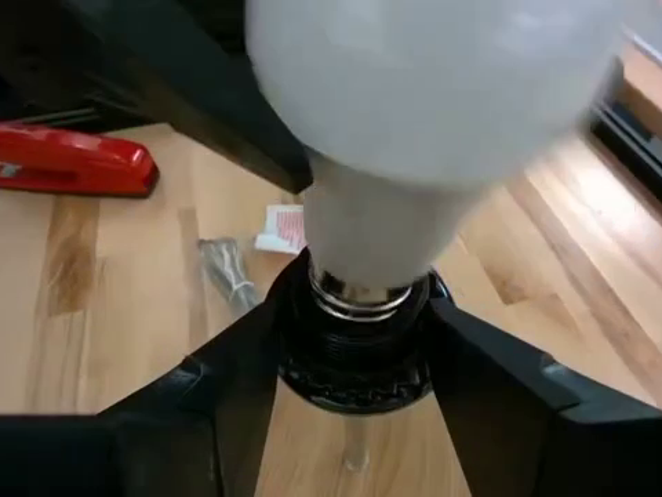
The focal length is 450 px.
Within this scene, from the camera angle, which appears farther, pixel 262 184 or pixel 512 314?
pixel 262 184

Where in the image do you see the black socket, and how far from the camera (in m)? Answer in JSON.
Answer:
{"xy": [356, 351], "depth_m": 0.104}

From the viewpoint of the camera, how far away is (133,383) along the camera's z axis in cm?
32.6

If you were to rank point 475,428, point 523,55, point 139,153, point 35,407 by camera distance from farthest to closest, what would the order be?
1. point 139,153
2. point 35,407
3. point 475,428
4. point 523,55

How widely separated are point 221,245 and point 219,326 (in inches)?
2.67

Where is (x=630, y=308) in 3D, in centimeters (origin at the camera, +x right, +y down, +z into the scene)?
(23.8, 4.8, 35.9)

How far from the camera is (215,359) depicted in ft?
0.24

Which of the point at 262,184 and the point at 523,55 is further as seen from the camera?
the point at 262,184

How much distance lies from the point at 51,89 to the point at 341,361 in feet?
0.30

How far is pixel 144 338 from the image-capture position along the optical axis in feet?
1.14

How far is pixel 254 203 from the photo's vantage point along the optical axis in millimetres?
431

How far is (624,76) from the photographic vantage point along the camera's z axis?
21.44 inches

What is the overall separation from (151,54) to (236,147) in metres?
0.02

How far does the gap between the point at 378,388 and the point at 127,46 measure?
87mm

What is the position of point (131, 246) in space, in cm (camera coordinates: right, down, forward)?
(-17.9, -0.2, 40.1)

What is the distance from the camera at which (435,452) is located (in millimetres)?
264

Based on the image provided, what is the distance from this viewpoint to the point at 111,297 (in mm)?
369

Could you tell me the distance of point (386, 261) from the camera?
87 mm
